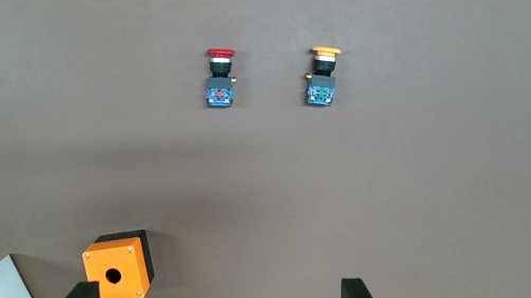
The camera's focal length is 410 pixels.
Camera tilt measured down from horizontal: 80 deg
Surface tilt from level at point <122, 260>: 1 deg
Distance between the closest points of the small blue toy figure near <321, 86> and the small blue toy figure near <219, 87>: 9 cm
